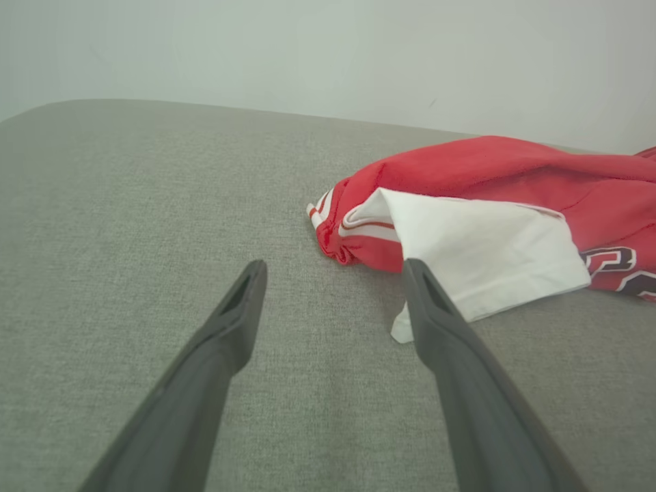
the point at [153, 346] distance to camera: 173 millimeters
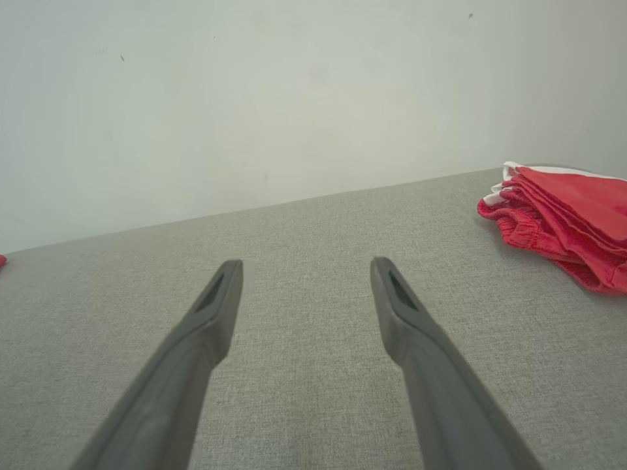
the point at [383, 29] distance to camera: 526 millimeters
